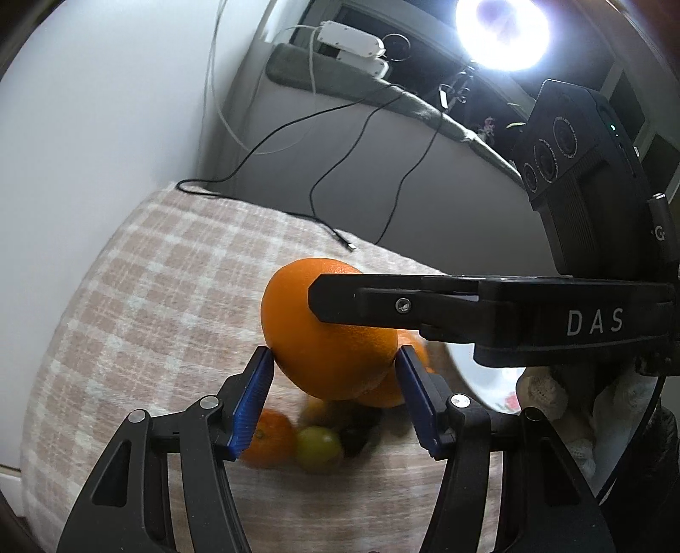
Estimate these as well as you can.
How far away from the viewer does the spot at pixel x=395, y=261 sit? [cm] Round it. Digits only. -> 34
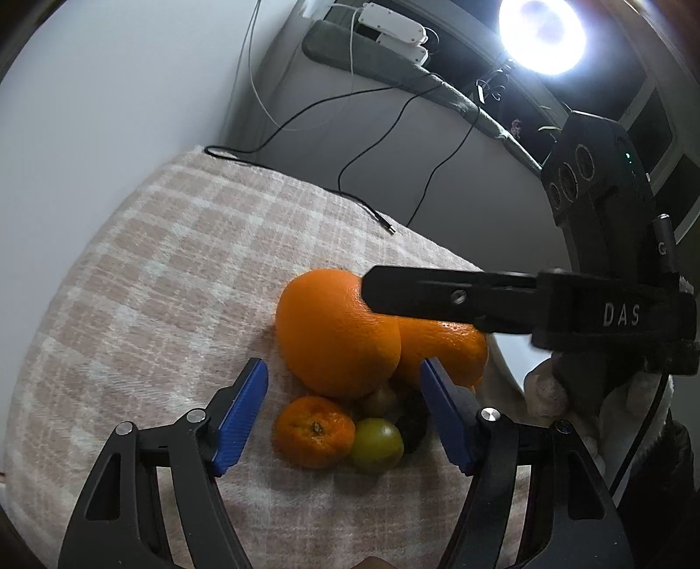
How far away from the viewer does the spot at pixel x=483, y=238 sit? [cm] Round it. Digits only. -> 64
